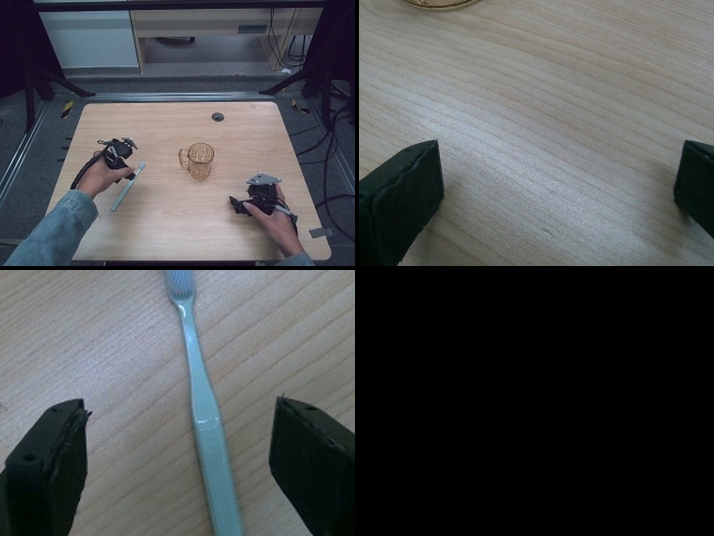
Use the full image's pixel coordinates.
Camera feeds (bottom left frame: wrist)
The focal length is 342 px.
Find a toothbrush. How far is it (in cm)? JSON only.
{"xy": [208, 443], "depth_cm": 15.3}
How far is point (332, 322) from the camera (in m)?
0.15
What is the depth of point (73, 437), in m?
0.09
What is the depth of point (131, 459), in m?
0.16
